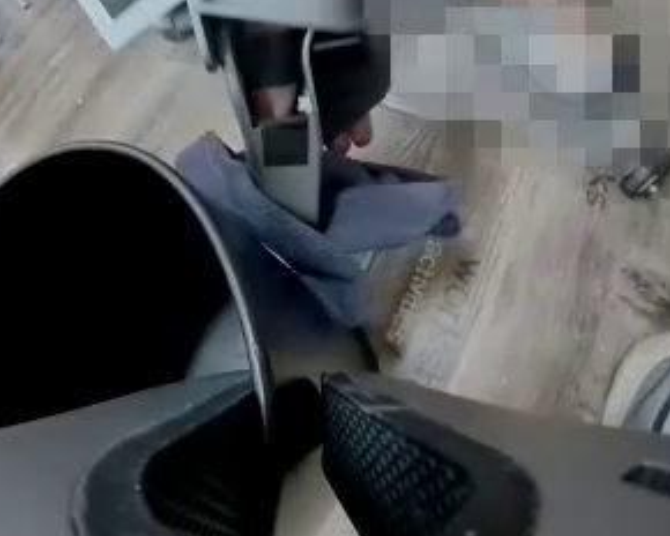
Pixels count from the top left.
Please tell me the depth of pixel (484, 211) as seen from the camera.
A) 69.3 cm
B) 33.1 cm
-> B) 33.1 cm
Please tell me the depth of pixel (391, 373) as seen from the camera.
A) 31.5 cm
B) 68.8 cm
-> A) 31.5 cm
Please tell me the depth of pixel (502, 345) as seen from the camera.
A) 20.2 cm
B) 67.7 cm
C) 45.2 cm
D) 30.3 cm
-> D) 30.3 cm
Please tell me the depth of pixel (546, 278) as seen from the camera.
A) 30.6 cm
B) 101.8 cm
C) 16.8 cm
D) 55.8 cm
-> A) 30.6 cm
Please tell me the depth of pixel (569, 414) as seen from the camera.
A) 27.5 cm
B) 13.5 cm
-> A) 27.5 cm
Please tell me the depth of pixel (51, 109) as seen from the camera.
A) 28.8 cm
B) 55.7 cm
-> B) 55.7 cm
